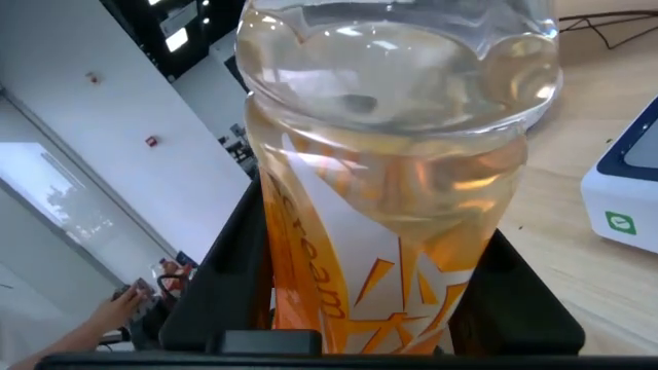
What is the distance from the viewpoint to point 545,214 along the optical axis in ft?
1.114

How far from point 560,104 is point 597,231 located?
266 mm

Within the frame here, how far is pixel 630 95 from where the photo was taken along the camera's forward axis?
0.393m

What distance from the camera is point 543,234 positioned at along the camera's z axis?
1.060ft

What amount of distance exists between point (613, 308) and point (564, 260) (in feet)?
0.177

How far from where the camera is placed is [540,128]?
45.2 centimetres

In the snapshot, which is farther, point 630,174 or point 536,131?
point 536,131

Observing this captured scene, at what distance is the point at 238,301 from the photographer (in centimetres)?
7.2

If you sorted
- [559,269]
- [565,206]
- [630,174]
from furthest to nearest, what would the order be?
[565,206], [559,269], [630,174]

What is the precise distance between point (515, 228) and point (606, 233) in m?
0.087

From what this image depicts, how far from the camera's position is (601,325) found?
9.37 inches

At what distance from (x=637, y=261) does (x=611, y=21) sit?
19.59 inches

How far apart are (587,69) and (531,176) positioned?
0.775 ft

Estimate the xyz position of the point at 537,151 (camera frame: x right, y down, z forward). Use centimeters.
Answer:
(26.2, -4.1, 42.1)

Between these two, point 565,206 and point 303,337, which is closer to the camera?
point 303,337

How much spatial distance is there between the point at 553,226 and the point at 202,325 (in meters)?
0.352

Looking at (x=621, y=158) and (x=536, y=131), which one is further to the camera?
(x=536, y=131)

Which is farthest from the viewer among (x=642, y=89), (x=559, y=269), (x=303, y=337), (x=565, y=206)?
(x=642, y=89)

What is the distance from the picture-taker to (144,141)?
276.9 cm

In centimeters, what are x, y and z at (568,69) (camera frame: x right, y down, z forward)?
(37.9, -18.2, 53.0)

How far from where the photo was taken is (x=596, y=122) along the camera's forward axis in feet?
1.292

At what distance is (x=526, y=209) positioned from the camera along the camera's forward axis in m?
0.361

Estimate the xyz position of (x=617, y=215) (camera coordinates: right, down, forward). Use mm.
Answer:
(213, 23, 247)
